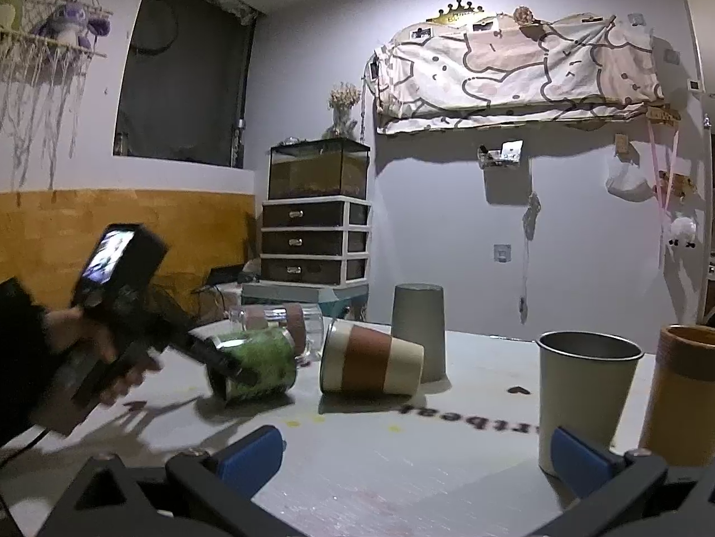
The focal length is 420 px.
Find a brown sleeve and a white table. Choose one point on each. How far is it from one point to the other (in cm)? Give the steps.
Brown sleeve: at (372, 366), depth: about 42.6 cm
White table: at (411, 469), depth: about 31.3 cm
Gap across the image: about 8.3 cm
Depth gap = 42.6 - 31.3 = 11.3 cm
Total distance = sqrt(gap across the image^2 + depth gap^2) = sqrt(8.3^2 + 11.3^2) = 14.0 cm
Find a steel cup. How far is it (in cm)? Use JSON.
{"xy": [587, 385], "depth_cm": 26.7}
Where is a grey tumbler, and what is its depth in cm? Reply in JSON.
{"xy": [420, 329], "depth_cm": 50.5}
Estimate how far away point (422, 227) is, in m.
1.378
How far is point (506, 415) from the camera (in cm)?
41.5
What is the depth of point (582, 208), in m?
1.180
